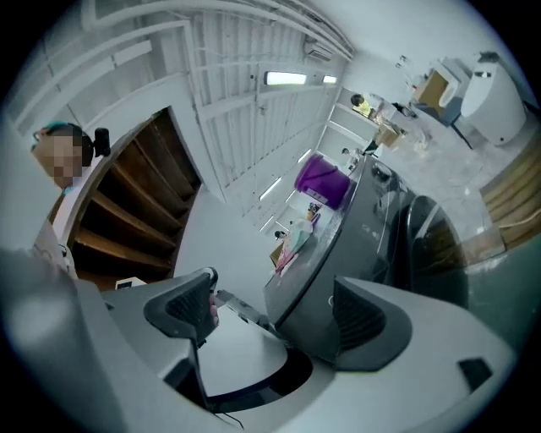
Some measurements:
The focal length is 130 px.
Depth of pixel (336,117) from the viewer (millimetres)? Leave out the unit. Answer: 4027
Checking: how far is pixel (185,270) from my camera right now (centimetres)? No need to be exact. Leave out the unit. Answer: 137
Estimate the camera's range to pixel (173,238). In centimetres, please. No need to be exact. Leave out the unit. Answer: 145
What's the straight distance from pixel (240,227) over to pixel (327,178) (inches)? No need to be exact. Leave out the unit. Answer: 60
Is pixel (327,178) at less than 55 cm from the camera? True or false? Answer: true
